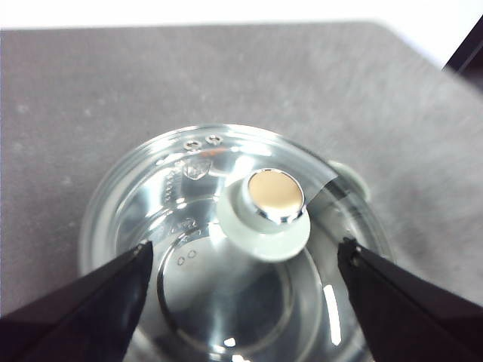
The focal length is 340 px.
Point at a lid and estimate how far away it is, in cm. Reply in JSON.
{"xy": [252, 293], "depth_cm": 36.0}
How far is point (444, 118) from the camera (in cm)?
71.5
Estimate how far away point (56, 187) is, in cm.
40.6
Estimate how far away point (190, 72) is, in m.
0.601
